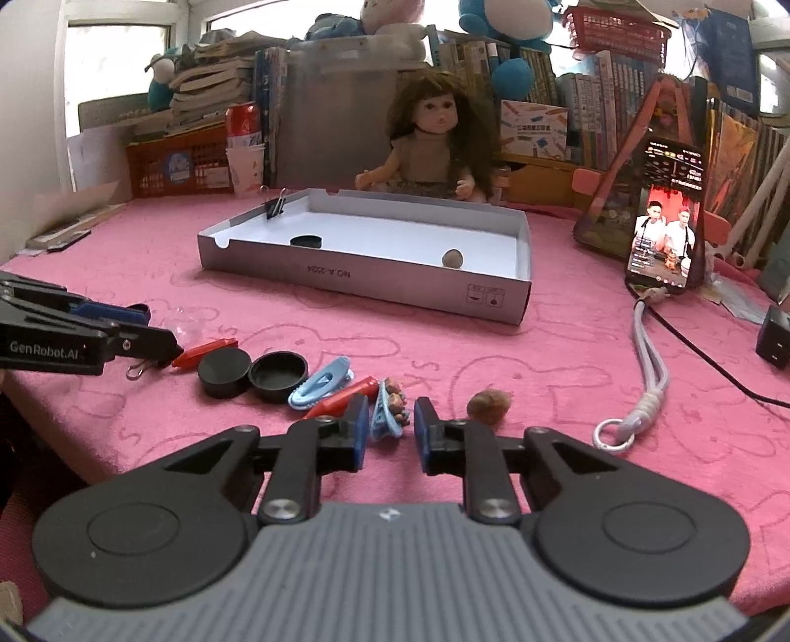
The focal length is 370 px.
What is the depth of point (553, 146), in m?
0.542
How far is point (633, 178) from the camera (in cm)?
35.1
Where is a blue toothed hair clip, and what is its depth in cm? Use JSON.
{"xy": [335, 375], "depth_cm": 19.1}
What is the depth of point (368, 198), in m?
0.486
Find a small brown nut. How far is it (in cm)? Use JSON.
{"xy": [489, 406], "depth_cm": 17.2}
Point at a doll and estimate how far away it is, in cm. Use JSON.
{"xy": [443, 141], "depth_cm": 51.6}
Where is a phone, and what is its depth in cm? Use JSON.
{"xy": [665, 239], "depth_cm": 31.0}
